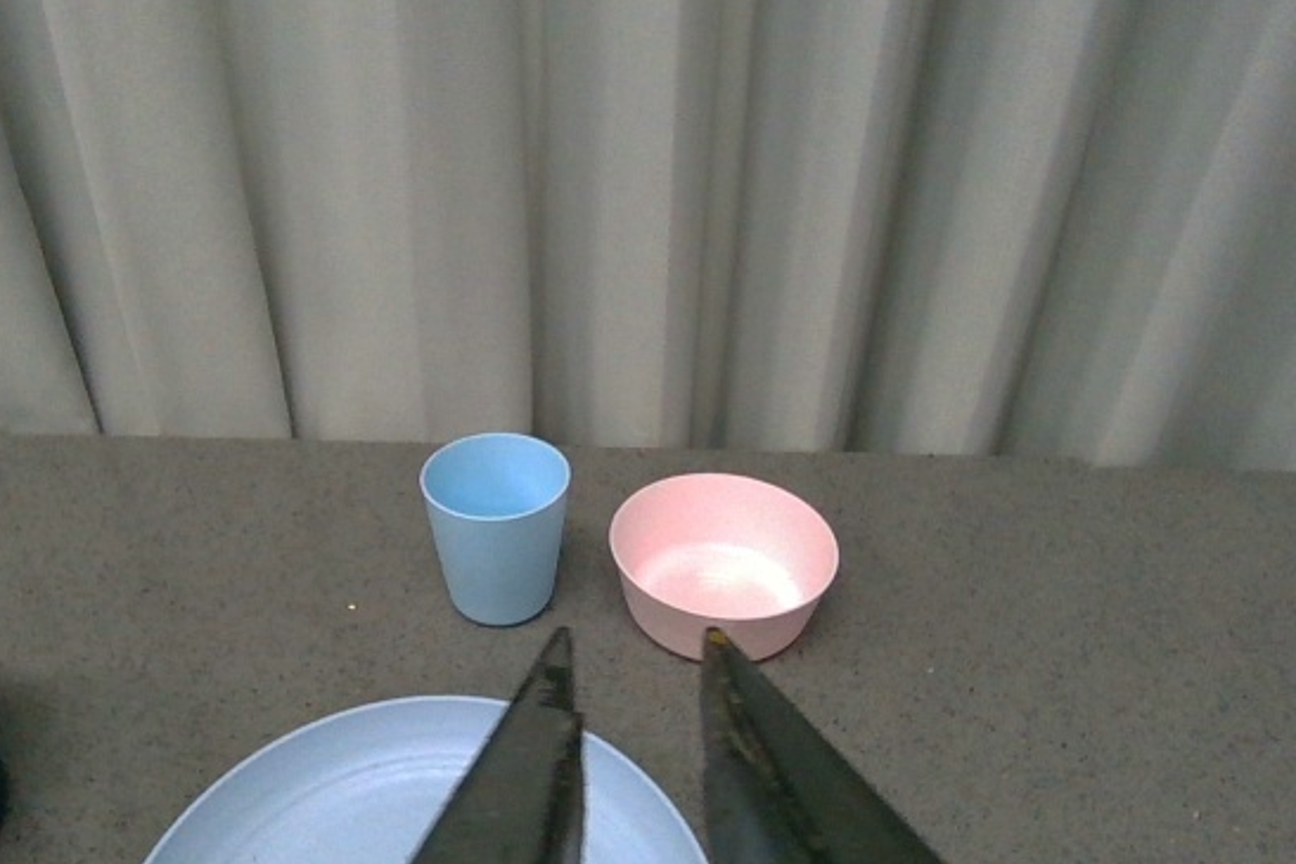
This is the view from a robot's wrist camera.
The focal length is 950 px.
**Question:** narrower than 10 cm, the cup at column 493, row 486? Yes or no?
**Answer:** Yes.

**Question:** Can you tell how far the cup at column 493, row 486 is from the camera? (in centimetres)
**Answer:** Relative to the camera, the cup at column 493, row 486 sits at a depth of 52.7 cm.

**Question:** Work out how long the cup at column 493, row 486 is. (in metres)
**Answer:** In real life, the cup at column 493, row 486 is about 0.104 m long.

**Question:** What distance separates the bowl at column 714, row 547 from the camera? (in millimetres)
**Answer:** The bowl at column 714, row 547 has a depth from the camera of 553 mm.

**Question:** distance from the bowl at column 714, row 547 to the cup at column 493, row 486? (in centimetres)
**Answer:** Taking depth into account, the bowl at column 714, row 547 and the cup at column 493, row 486 are 13.6 cm apart.

